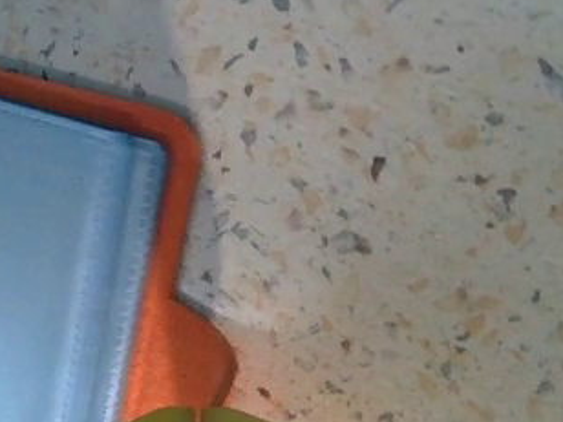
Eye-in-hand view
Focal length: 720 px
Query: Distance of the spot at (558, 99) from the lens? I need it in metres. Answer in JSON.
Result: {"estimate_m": 0.098}
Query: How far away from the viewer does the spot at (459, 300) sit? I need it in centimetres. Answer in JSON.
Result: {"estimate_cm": 10.5}
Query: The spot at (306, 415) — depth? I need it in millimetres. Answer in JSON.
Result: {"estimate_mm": 115}
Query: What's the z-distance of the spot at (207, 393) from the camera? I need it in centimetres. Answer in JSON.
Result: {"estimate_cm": 11.8}
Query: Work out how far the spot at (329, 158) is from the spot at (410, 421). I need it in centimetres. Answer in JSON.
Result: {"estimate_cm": 4.1}
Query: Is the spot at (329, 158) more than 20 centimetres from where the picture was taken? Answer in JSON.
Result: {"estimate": false}
